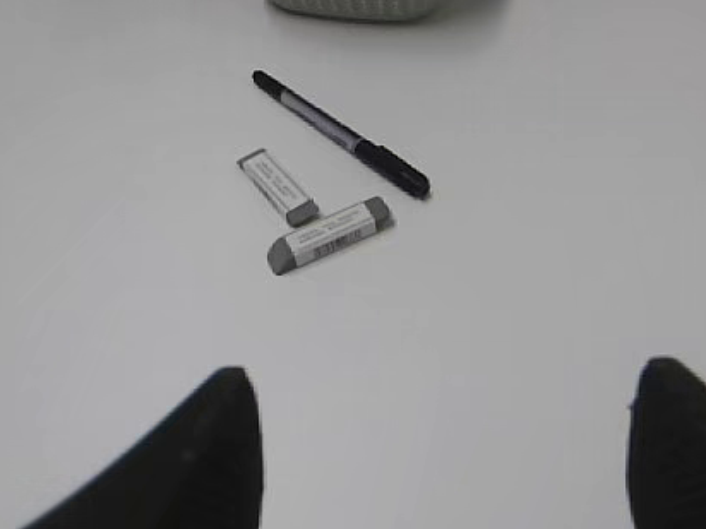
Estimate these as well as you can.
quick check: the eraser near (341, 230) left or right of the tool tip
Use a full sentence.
In the photo, the eraser near (341, 230) is found to the left of the gripper.

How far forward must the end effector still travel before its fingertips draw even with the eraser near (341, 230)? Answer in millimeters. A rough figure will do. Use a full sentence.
Looking down the gripper's axis, the fingertips are behind the eraser near (341, 230) by 288 millimeters.

